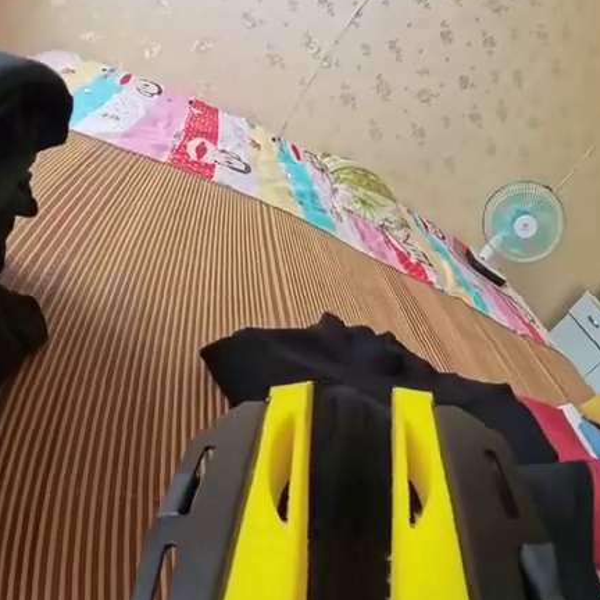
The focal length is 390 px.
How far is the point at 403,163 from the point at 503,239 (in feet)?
2.31

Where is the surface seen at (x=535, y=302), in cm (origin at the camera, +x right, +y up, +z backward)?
(180.2, 6.2, -270.0)

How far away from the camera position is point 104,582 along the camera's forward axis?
0.810 feet

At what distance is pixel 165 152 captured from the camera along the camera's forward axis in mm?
1120

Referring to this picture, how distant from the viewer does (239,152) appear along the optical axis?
1.48m

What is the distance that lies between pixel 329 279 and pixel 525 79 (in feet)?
6.27

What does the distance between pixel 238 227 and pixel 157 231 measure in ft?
0.74

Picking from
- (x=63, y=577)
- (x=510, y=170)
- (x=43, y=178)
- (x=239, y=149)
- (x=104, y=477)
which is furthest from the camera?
(x=510, y=170)

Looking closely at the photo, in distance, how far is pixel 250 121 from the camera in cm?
193.3

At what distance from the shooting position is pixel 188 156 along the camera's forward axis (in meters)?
1.17

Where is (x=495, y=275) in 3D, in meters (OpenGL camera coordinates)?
(1.086, 0.178, -2.055)

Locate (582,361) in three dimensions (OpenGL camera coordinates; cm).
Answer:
(216.1, -37.1, -247.9)

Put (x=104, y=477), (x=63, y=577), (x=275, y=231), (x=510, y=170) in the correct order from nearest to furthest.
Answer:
(x=63, y=577)
(x=104, y=477)
(x=275, y=231)
(x=510, y=170)

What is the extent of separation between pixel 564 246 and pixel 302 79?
2.08 metres

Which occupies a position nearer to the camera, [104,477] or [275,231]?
[104,477]

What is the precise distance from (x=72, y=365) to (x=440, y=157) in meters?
2.17

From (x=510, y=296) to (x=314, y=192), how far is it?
50.06 inches

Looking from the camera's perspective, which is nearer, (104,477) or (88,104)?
(104,477)

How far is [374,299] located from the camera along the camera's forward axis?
0.97 metres

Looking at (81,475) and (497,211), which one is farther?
(497,211)

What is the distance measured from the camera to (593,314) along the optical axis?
99.75 inches

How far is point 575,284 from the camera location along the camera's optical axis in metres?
2.63

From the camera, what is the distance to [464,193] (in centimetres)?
222.8
